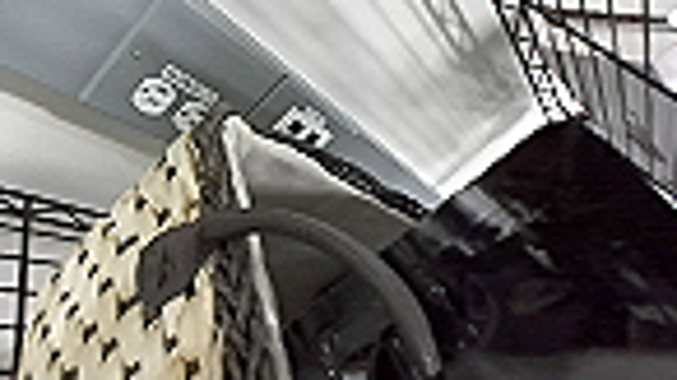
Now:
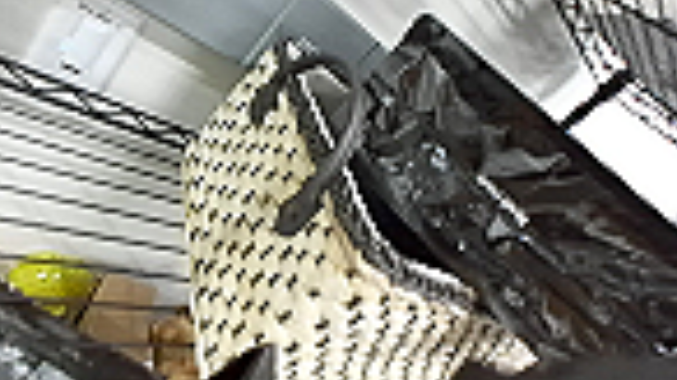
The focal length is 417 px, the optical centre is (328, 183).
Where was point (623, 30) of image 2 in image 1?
[590, 73]
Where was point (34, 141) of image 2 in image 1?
out of view
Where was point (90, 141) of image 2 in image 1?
out of view
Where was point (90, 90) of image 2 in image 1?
out of view
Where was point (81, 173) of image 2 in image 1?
out of view
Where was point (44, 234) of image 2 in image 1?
out of view
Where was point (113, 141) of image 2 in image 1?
out of view
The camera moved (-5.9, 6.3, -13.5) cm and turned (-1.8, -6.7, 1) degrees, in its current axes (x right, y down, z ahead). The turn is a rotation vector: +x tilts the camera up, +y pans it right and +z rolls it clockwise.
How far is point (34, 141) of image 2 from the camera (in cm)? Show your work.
Match in image 1: out of view, so can't triangulate
Depth by eye ≈ 54.6 cm
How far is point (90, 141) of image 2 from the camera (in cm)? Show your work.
Match in image 1: out of view, so can't triangulate
Depth by eye ≈ 57.2 cm
